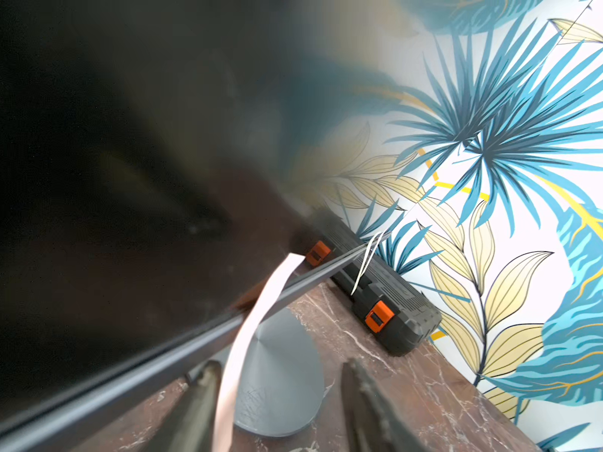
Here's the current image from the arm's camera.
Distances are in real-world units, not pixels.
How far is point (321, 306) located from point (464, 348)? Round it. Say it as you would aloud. Forty-seven centimetres
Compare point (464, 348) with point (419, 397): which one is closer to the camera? Point (419, 397)
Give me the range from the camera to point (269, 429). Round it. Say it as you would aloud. Twenty-four centimetres
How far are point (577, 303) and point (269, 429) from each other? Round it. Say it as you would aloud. Seventy-four centimetres
